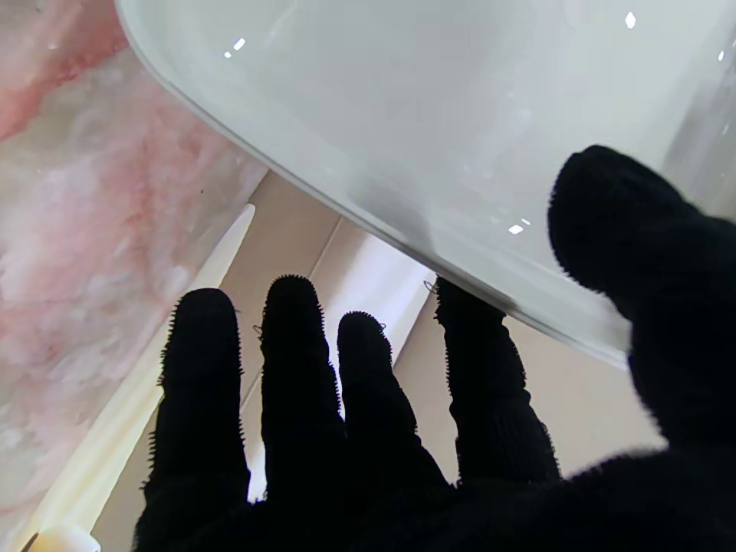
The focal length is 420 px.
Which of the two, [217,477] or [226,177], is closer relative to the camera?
[217,477]

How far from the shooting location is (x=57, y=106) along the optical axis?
19.1 centimetres

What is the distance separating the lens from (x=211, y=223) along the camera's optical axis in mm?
309

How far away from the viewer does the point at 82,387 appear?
0.292 m

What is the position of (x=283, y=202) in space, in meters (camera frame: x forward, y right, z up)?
(0.324, -0.064, 0.056)

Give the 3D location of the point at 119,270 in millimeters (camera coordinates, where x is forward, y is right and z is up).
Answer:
(265, -150, 4)

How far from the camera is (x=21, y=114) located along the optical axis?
7.13 inches

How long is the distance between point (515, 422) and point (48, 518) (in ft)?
1.232

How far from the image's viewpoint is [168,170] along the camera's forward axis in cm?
25.7

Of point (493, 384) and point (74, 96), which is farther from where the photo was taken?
point (74, 96)

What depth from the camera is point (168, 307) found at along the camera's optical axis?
0.318 metres

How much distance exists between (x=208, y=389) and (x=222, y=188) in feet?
0.737

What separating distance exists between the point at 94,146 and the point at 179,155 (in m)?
0.050

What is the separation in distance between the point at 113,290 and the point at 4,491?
0.507 ft

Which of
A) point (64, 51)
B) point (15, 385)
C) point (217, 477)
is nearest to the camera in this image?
point (217, 477)

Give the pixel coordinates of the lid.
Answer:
[438,108]

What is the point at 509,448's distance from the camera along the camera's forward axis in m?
0.095

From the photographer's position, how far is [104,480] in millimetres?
312
